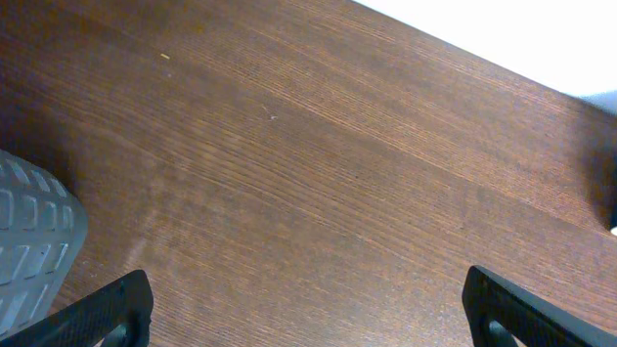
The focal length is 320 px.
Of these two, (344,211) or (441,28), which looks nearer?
(344,211)

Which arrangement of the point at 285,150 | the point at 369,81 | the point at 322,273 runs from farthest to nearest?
the point at 369,81 > the point at 285,150 > the point at 322,273

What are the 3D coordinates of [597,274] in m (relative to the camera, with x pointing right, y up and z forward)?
(0.305, -0.106, 0.330)

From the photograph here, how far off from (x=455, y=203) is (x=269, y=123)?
20.9 centimetres

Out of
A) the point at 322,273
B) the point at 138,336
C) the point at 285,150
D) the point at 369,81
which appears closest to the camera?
the point at 138,336

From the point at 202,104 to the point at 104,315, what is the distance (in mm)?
273

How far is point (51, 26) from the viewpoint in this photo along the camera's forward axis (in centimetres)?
31.9

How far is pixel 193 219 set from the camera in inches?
11.66

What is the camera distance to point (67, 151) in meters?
0.296

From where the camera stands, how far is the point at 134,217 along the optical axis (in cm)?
29.1

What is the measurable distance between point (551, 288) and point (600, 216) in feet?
0.338

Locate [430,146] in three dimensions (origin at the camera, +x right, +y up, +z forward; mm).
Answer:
(131, 29, 338)

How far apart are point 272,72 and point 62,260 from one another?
248 mm

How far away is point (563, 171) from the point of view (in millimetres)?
350

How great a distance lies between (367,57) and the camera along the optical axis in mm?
352

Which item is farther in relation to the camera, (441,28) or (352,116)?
(441,28)

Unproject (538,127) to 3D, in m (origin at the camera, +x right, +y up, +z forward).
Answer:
(0.262, 0.052, 0.358)

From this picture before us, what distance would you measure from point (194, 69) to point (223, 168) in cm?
10.9

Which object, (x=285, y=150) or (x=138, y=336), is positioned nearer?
(x=138, y=336)

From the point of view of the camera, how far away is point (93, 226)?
28.6 cm

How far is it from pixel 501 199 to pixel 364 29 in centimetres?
23.9

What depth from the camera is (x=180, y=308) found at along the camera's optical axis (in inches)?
11.02

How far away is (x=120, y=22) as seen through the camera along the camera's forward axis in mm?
328
